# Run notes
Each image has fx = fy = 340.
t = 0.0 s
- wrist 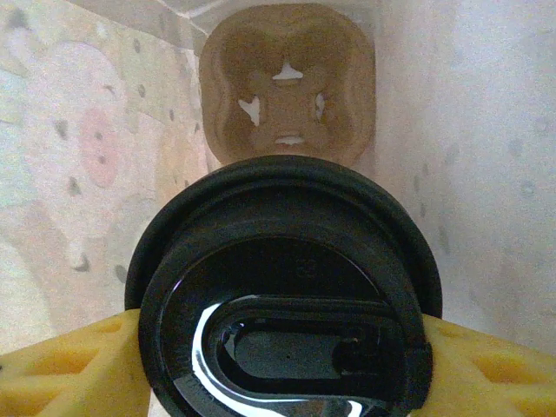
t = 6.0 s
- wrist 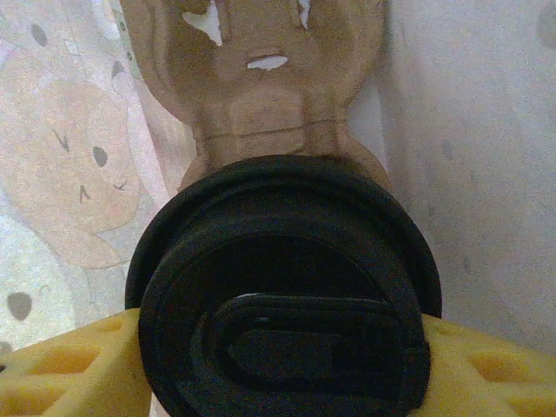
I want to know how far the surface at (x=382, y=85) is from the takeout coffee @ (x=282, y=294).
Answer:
Roughly 5.7 in
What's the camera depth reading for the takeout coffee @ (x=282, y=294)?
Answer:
Roughly 3.0 in
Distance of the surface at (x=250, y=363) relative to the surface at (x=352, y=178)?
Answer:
Roughly 2.0 in
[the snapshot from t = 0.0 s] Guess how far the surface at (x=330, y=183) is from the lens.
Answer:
Roughly 3.2 in
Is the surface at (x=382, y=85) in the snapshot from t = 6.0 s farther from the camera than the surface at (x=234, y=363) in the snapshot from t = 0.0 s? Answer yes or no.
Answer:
Yes
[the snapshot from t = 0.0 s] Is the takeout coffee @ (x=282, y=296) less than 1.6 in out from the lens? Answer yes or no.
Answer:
No
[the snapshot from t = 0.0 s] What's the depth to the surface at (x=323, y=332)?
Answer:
Roughly 3.0 in
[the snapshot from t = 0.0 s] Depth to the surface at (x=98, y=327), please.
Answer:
Roughly 3.2 in
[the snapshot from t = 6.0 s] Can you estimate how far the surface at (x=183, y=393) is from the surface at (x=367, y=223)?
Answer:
Roughly 2.4 in
